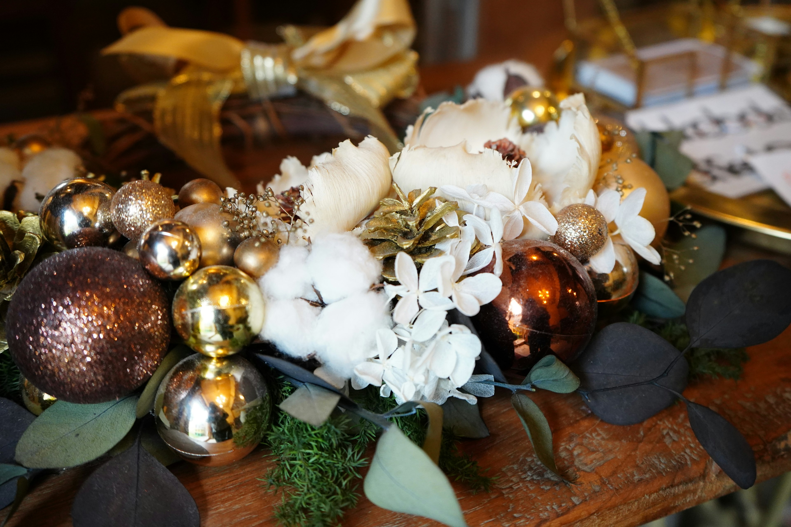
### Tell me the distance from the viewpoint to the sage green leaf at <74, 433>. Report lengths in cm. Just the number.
30

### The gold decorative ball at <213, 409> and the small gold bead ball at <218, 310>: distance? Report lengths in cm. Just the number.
4

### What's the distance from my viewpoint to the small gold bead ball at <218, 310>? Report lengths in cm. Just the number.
29

